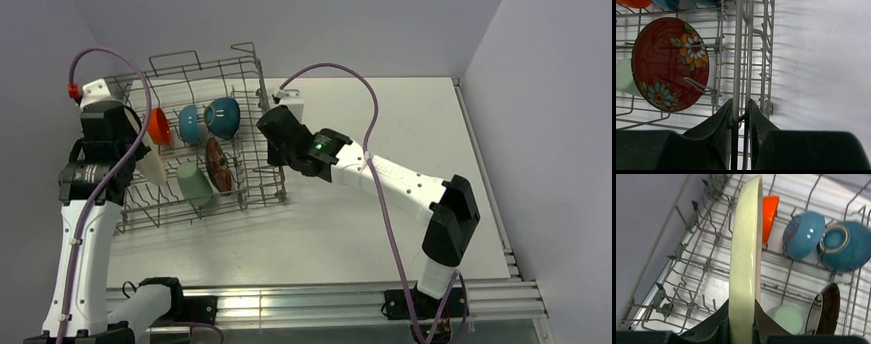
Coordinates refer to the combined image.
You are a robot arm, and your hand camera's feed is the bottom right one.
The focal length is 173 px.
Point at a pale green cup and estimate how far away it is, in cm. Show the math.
Pixel: (788, 319)
Opposite edges: (775, 306), (801, 328)
Size in pixels = √((801 - 775)² + (328 - 306)²) = 34 px
Physical size ≈ 5.7 cm
Distance = focal length × physical size / size in pixels = 173 × 5.7 / 34 = 29.0 cm
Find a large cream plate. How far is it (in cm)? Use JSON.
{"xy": [744, 262], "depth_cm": 9.9}
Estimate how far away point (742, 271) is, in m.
0.098
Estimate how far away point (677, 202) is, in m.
0.388
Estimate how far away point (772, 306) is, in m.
0.438
